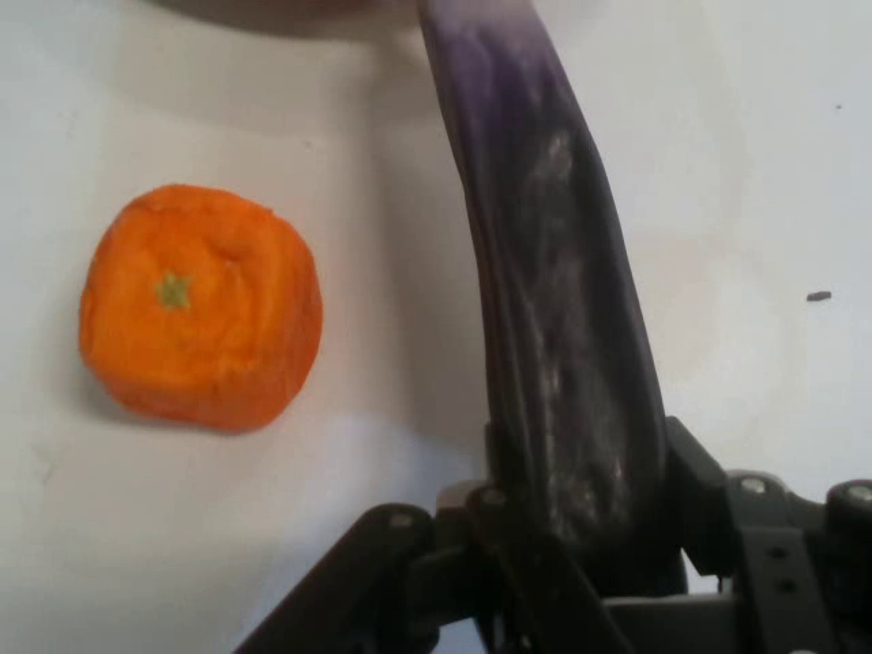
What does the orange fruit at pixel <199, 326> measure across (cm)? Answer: around 6.5cm
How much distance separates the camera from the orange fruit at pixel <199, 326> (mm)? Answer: around 194mm
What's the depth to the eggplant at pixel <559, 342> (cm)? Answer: around 16.9cm
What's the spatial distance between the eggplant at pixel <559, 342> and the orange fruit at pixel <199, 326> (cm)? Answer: around 8.4cm
